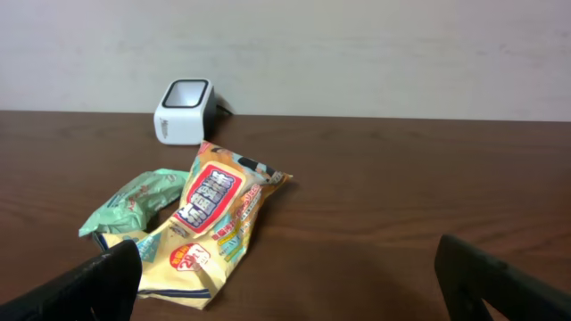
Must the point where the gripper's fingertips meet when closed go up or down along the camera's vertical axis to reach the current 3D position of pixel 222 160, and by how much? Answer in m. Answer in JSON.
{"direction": "up", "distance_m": 0.034}

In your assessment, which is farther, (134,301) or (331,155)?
(331,155)

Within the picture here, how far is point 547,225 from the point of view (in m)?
0.315

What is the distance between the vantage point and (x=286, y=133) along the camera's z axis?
53.0 centimetres

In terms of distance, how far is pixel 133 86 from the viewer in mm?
607

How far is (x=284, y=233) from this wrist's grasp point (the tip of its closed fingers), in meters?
0.233

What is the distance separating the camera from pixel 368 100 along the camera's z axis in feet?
1.817

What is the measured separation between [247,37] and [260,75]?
0.231 ft

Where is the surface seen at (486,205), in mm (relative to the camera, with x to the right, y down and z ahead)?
(245, 56, 345)

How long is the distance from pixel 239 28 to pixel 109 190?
34.5 cm

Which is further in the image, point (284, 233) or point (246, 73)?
point (246, 73)

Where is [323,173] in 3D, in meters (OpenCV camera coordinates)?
(0.058, 0.020, 0.418)

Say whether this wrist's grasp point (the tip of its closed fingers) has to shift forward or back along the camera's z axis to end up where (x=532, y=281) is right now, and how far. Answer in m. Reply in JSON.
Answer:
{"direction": "back", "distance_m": 0.031}

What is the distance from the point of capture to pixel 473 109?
53.7 cm

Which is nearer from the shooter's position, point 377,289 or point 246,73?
point 377,289

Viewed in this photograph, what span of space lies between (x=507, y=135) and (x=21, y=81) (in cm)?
98.5

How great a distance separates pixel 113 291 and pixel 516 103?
66.0 cm

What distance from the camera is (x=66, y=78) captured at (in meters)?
0.619

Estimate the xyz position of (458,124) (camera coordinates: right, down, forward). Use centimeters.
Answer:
(32.5, -6.5, 53.4)

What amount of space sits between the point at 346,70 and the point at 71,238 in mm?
485

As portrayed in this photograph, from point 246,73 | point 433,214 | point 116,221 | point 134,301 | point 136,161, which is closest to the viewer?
point 134,301

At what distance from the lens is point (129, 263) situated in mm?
84

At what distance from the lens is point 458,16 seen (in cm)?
46.4

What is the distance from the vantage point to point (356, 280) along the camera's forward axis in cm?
26.9

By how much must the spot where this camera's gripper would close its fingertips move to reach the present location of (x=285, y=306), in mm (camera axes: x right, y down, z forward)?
(3, 93, 156)

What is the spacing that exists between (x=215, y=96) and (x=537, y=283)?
1.775ft

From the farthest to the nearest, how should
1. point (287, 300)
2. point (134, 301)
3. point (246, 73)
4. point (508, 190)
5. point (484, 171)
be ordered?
point (246, 73)
point (484, 171)
point (508, 190)
point (287, 300)
point (134, 301)
